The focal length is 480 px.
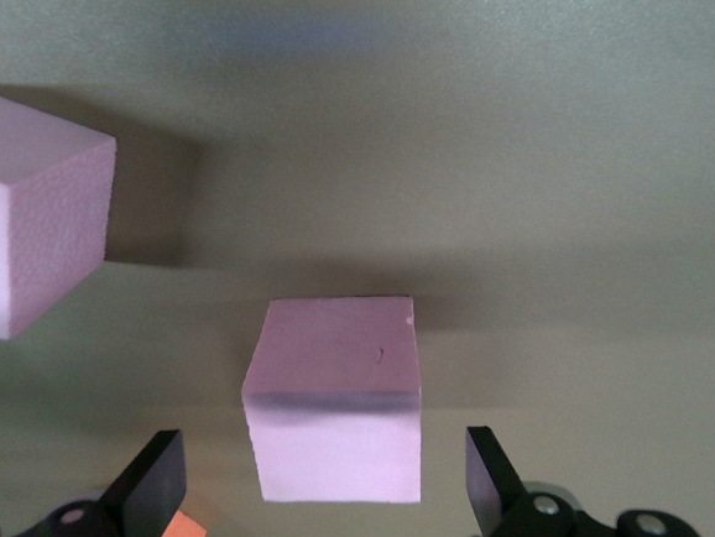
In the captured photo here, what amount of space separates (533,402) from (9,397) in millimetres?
286

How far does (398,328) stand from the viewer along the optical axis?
193 millimetres

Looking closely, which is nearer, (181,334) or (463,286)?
(463,286)

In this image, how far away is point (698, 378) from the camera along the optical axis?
0.729 ft

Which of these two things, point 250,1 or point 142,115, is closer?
point 250,1

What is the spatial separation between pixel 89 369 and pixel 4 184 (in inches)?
5.48

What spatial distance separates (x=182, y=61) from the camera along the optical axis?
0.17 metres

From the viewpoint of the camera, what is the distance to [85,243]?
198 millimetres

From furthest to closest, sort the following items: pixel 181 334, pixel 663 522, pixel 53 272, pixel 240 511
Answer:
pixel 240 511, pixel 181 334, pixel 53 272, pixel 663 522

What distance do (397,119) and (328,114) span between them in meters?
0.03

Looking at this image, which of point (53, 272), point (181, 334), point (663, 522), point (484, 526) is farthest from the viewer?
point (181, 334)

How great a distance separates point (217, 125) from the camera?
7.22 inches

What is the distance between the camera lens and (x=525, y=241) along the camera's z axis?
196 millimetres

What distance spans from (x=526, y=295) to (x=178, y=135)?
6.26 inches

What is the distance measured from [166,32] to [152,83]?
0.02m

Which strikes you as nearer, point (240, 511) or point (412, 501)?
point (412, 501)

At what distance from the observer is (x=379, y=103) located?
17.4 centimetres

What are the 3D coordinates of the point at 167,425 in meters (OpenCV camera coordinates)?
(-0.106, 0.088, 0.268)

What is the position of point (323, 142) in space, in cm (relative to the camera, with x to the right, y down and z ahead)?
(-1.3, -4.8, 18.3)

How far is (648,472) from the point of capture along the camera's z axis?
0.837 feet

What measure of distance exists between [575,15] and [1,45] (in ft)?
0.68

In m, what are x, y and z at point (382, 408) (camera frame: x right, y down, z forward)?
(0.009, 0.047, 0.162)

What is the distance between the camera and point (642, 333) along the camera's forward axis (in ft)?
0.70
